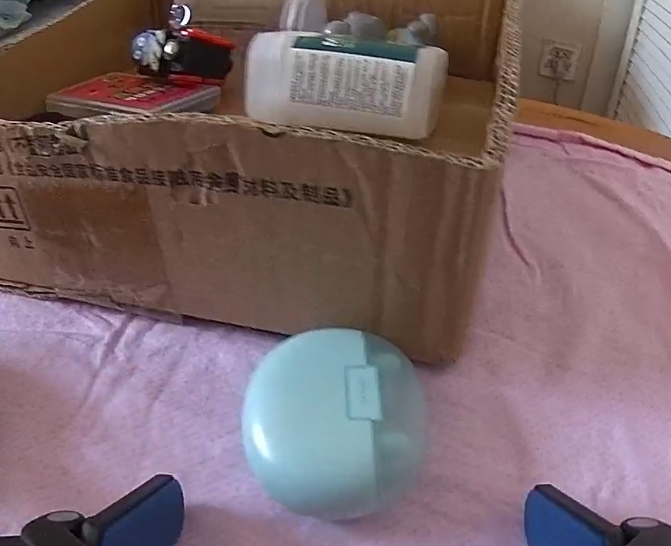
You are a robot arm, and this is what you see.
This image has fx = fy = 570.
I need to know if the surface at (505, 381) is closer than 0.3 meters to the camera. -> Yes
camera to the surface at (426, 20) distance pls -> Close to 0.308 meters.
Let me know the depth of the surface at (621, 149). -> Depth: 0.311 meters.
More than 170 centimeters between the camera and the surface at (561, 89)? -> No
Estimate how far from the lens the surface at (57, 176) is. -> I'd say 0.169 meters.
